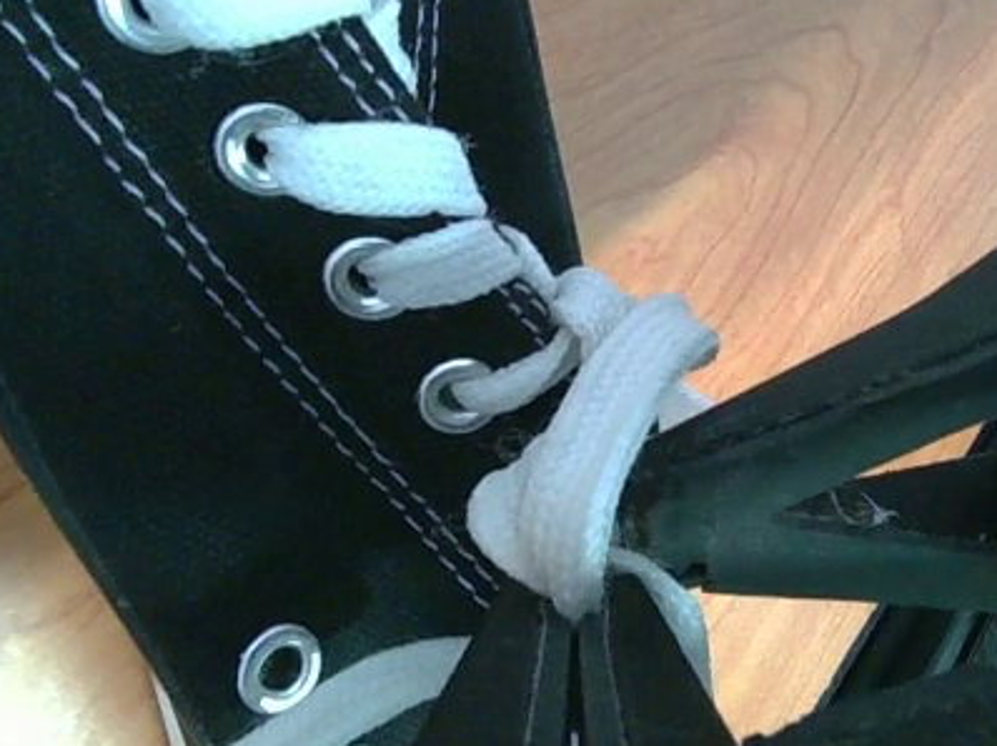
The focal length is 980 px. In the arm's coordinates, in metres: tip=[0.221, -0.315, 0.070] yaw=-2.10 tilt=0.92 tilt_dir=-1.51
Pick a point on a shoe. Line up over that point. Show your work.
Shoe: at (164, 86)
Spot straight below the gripper: (576, 630)
Error right in the image ~ -0.031 m
Error up in the image ~ 0.051 m
Image right, in the arm's axes = (cos(yaw), sin(yaw)) = (cos(-2.10), sin(-2.10)) = (-0.505, -0.863)
Image up, in the arm's axes = (-sin(yaw), cos(yaw)) = (0.863, -0.505)
Move = error right * image right + error up * image up = -0.031 * (-0.505, -0.863) + 0.051 * (0.863, -0.505) = (0.060, 0.001) m
Target = tip + move = (0.221, -0.315) + (0.060, 0.001) = (0.281, -0.314) m
Distance to move = sqrt(0.060**2 + 0.001**2) = 0.060 m
Lined up to begin with (within 0.02 m)? 0.060 >= 0.02, so no
